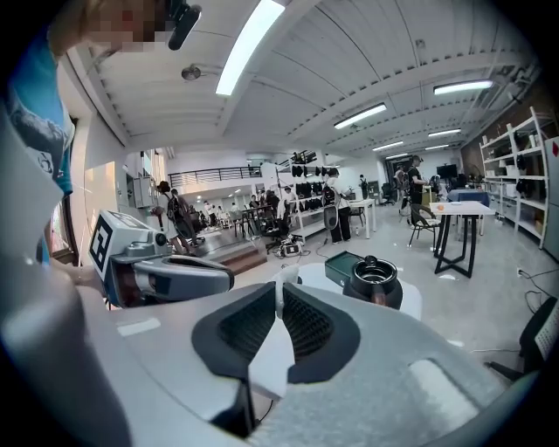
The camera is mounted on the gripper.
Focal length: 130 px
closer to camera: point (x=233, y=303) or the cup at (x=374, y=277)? Point (x=233, y=303) is closer.
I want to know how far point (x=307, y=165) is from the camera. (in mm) The camera is 3065 millimeters from point (x=307, y=165).
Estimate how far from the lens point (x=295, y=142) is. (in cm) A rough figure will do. The depth is 344 centimeters.
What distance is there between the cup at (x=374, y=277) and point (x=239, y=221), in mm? Looks like 3623 millimeters.
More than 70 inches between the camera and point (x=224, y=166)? Yep
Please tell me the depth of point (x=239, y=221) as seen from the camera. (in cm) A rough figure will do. That's 361 centimeters.
